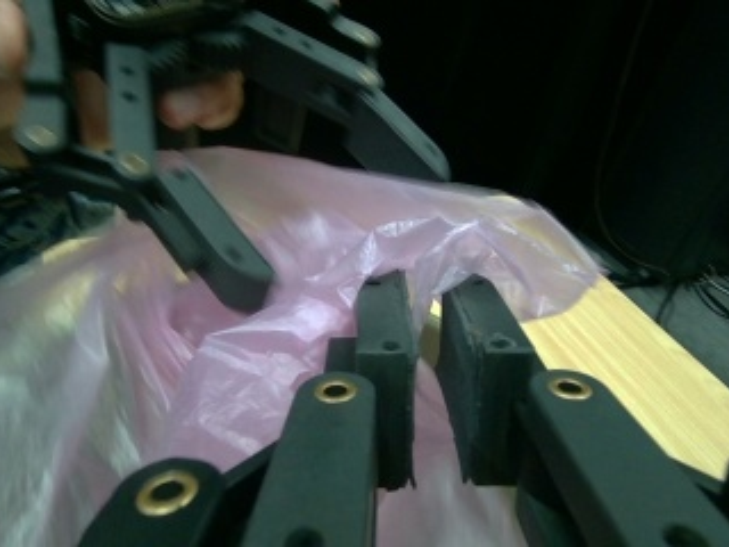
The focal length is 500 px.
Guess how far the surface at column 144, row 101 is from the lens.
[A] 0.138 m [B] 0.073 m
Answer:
[A]
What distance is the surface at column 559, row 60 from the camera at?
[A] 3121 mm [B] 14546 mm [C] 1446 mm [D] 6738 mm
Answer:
[C]
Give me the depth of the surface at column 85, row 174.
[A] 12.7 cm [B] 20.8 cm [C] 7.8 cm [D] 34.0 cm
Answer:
[A]
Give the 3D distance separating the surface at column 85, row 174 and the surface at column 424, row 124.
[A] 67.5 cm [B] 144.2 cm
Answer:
[B]
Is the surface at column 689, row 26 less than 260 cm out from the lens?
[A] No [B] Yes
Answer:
[B]
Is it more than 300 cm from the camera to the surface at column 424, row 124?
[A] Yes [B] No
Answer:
[B]
